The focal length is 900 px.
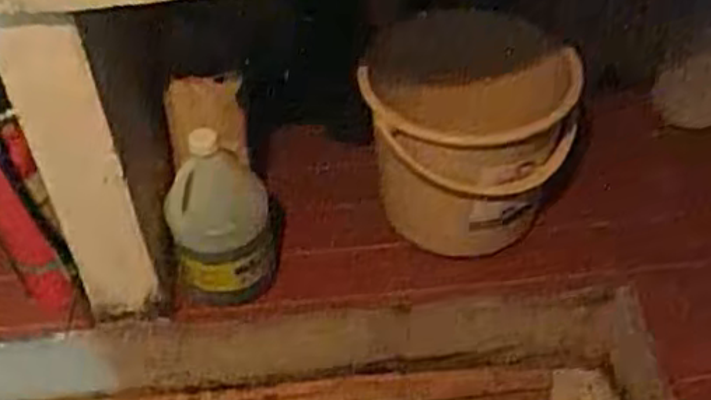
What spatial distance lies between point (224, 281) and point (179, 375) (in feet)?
0.664

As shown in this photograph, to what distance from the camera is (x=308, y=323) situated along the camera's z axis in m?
1.360

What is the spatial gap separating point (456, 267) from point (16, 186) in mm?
654

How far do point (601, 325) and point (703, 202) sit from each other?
374 millimetres

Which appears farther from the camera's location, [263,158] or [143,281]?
[263,158]

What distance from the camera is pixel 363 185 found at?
1.430 m

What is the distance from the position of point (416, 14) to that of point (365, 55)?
0.120 metres

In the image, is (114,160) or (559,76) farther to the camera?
(559,76)

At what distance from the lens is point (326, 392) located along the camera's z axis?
1435mm

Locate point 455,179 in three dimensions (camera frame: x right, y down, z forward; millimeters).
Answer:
(141, -29, 1280)

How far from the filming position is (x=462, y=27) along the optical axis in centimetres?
121.5

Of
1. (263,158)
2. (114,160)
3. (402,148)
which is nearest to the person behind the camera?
(114,160)

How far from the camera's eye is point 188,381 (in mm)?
1412

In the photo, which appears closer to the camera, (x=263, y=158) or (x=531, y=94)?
(x=531, y=94)

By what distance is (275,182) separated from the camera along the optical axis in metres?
1.438

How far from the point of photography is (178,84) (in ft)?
4.083

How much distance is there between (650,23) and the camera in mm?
1362

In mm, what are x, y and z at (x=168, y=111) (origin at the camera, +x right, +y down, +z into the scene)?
(-257, -122, 1229)

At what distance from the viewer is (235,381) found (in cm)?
142.4

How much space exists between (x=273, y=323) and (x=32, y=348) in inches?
14.27

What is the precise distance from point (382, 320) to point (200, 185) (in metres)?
0.371

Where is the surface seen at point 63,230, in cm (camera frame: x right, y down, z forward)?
(-40.1, 4.1, 122.1)

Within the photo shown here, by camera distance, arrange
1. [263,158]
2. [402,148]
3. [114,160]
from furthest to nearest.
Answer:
[263,158] > [402,148] > [114,160]
